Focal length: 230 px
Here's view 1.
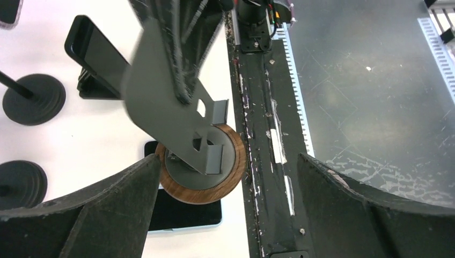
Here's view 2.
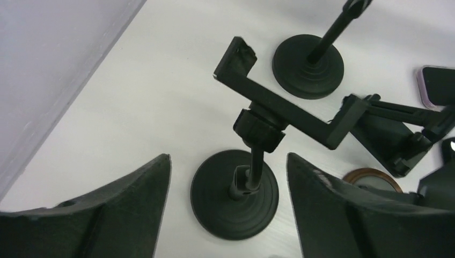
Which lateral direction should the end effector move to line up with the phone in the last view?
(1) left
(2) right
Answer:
(2)
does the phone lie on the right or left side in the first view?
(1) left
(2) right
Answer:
(1)
